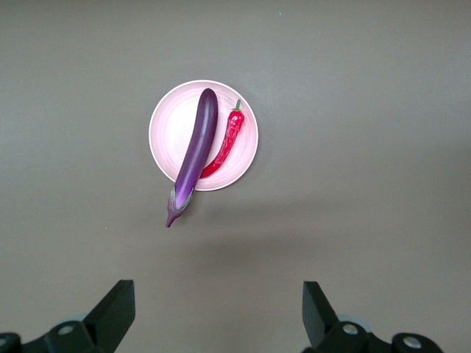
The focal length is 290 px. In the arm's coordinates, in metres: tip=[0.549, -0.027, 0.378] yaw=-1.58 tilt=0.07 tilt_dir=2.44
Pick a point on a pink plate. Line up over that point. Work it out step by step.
Pink plate: pixel (174, 115)
Spot straight below the gripper: (241, 183)
Error right in the picture: about -0.121 m
Error up in the picture: about 0.130 m
Picture right, in the arm's axes = (cos(yaw), sin(yaw)) = (cos(-1.58), sin(-1.58)) = (-0.009, -1.000)
Picture up, in the arm's axes = (-sin(yaw), cos(yaw)) = (1.000, -0.009)
Move = error right * picture right + error up * picture up = -0.121 * (-0.009, -1.000) + 0.130 * (1.000, -0.009) = (0.131, 0.120) m
New position = tip + move = (0.549, -0.027) + (0.131, 0.120) = (0.680, 0.093) m
Length of the move = sqrt(0.131^2 + 0.120^2) = 0.178 m
Already lined up (within 0.02 m)? 0.178 >= 0.02, so no
